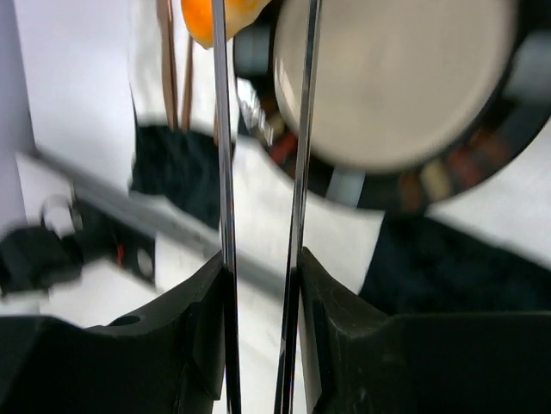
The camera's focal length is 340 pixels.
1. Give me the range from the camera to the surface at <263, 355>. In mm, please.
404mm
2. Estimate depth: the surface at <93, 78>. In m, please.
0.436m
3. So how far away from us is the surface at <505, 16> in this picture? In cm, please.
18.3cm
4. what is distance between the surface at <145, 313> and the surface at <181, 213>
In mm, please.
332mm
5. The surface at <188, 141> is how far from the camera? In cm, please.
35.7cm
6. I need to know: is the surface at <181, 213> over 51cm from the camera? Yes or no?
No
